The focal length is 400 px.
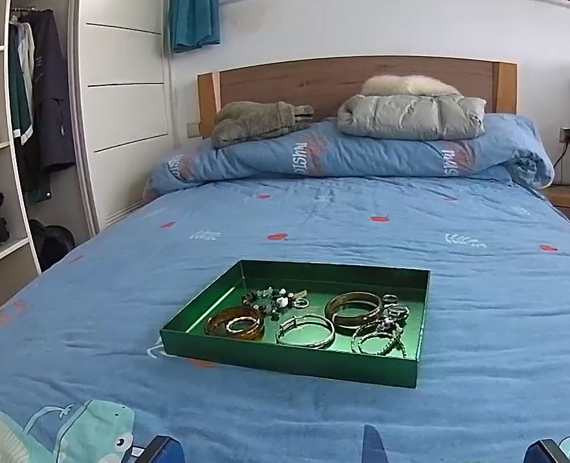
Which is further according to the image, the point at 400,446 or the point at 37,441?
the point at 37,441

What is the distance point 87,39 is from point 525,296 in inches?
72.30

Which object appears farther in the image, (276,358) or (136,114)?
(136,114)

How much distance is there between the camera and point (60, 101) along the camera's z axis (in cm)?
141.1

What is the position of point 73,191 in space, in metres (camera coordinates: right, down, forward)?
(-0.944, -0.223, 1.605)

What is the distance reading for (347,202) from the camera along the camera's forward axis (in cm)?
109.4

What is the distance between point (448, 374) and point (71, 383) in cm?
45.3

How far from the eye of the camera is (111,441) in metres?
0.332

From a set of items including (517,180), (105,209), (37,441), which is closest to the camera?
(37,441)

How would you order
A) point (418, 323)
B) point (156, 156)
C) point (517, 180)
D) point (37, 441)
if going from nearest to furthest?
point (37, 441) < point (418, 323) < point (517, 180) < point (156, 156)

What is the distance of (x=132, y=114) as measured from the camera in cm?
184.5

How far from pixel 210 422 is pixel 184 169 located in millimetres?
1366

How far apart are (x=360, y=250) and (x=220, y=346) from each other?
1.282 feet

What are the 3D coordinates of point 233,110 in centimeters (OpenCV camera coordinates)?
(-22.8, -52.0, 165.1)

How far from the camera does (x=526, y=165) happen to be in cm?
129.9

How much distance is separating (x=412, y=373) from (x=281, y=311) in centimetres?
22.6

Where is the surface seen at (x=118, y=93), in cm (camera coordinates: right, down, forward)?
(-80.3, -68.7, 171.4)

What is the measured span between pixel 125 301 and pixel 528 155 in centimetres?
139.2

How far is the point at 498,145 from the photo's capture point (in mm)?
1314

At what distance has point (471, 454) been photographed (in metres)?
0.259

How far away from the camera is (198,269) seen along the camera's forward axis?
719 millimetres

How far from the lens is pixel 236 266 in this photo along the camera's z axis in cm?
63.5

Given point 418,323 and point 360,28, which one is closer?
point 418,323
